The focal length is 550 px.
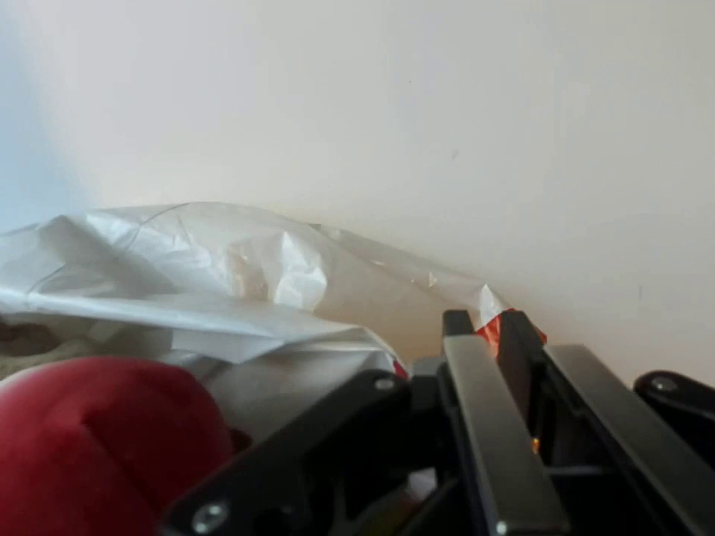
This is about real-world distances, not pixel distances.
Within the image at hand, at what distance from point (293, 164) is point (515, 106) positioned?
0.158m

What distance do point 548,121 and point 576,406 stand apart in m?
0.301

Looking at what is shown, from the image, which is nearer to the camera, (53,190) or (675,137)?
(53,190)

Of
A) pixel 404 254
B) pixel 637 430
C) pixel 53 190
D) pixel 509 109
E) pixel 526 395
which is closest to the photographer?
pixel 637 430

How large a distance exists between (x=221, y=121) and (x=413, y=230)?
0.408 ft

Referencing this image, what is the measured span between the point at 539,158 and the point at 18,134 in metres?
0.298

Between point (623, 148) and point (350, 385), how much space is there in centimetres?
34.4

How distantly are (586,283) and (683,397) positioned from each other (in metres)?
0.258

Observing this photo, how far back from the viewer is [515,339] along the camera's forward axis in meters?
0.149

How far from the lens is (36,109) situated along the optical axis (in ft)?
0.917

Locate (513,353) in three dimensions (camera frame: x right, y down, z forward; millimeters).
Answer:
(43, 24, 149)

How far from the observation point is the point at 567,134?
1.209 feet

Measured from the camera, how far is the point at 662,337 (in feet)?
1.209

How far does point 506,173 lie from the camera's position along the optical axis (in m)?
0.352

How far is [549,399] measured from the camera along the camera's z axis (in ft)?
0.409

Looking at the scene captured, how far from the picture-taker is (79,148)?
282 millimetres

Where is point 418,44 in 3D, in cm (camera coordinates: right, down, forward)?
(3.9, -14.2, 34.7)

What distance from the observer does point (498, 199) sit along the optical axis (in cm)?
34.7

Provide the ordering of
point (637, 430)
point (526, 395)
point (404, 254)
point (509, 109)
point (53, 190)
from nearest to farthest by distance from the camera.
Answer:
1. point (637, 430)
2. point (526, 395)
3. point (53, 190)
4. point (404, 254)
5. point (509, 109)

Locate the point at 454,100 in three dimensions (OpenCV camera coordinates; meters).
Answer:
(0.063, -0.107, 0.348)

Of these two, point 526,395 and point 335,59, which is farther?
point 335,59

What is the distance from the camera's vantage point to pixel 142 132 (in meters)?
0.292

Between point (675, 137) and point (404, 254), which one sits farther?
point (675, 137)
